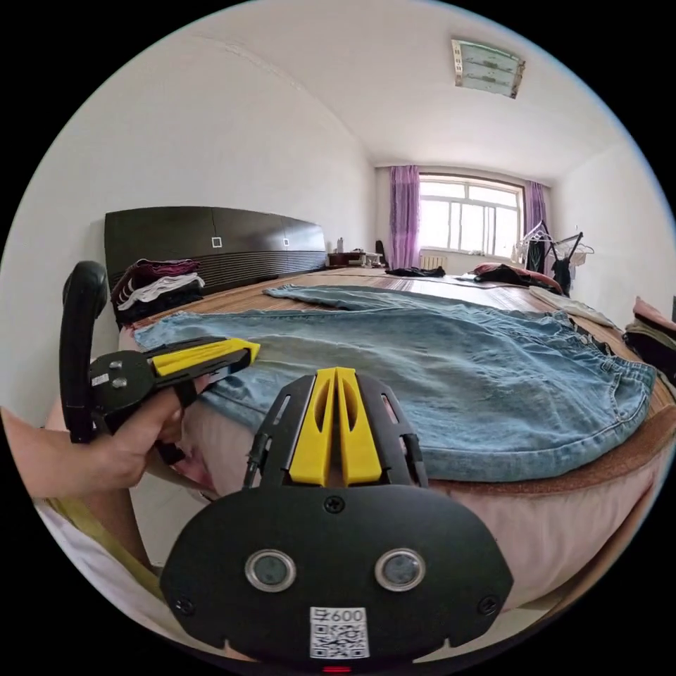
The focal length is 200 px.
Checking: how far is point (316, 291) from my camera right now in centimetres? -> Around 87.4 centimetres
Checking: how far is point (336, 267) from my camera right now in centimetres? -> Around 307.1 centimetres
Checking: how far is point (495, 382) from my camera right now in centimetres? -> Around 22.3 centimetres
Checking: how far is point (464, 391) from my camera right now in centimetres? -> Around 22.2 centimetres
Checking: how far is point (501, 257) from my camera right now in centimetres? -> Around 381.3 centimetres
